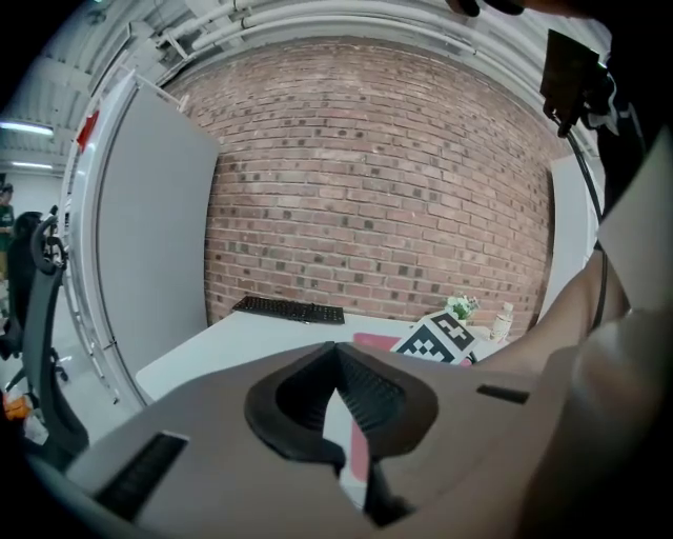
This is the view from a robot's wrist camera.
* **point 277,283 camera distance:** 72.2 cm
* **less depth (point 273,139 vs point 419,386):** point 419,386
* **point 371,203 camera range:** 64.1 cm
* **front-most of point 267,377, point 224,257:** point 267,377
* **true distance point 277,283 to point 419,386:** 73.6 cm
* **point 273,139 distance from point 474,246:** 111.2 cm
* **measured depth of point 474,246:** 62.8 cm
